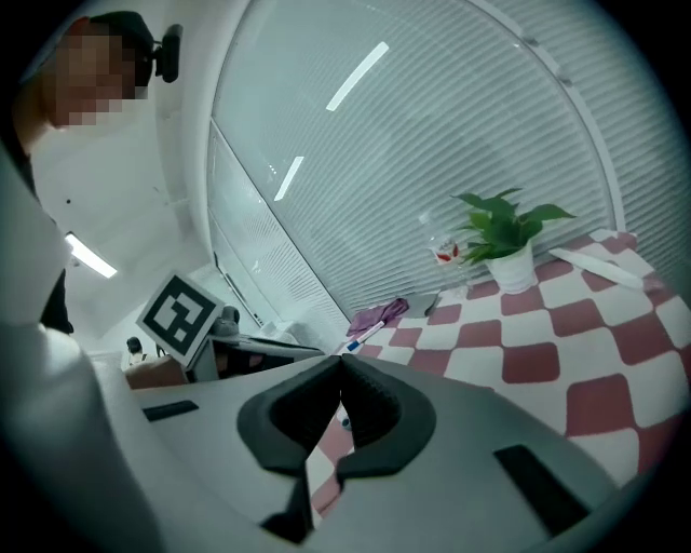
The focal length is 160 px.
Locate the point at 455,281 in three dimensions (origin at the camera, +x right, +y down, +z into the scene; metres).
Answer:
(0.281, 0.020, 0.358)

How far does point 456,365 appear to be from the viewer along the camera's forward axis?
0.22 metres

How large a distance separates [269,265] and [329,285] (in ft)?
1.99

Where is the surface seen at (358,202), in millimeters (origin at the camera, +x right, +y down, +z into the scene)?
(56, -239, 522)

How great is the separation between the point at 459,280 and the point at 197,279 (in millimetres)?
3791

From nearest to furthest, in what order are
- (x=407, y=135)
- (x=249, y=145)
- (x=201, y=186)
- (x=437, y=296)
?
(x=407, y=135) → (x=437, y=296) → (x=249, y=145) → (x=201, y=186)

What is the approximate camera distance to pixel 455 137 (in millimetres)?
274

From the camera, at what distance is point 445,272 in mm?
365

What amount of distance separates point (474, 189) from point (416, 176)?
155 mm

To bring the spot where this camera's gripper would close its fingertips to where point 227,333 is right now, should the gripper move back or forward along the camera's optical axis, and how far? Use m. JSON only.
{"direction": "forward", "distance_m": 0.025}

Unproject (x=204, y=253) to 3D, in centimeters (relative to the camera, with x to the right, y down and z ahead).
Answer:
(-275.2, -39.9, 267.3)

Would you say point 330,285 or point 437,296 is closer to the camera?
point 437,296

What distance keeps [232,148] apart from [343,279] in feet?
3.49

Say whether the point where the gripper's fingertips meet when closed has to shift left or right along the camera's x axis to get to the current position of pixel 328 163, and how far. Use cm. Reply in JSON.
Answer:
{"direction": "left", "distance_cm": 4.0}

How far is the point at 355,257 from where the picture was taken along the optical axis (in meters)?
0.66

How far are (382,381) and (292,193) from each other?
0.77 meters

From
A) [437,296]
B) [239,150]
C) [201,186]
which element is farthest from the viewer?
[201,186]

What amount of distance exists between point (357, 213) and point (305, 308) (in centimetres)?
86.5

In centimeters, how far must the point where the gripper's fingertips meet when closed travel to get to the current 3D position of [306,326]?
138.4

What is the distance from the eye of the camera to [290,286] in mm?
1150

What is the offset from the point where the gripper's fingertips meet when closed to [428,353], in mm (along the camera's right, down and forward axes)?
(181, 111, 183)

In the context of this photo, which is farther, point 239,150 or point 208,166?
point 208,166

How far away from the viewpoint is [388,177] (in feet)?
1.40

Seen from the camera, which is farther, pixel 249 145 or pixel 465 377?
pixel 249 145

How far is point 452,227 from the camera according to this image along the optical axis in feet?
1.28

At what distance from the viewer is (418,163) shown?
1.177 ft

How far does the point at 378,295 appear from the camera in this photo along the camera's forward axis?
688 mm
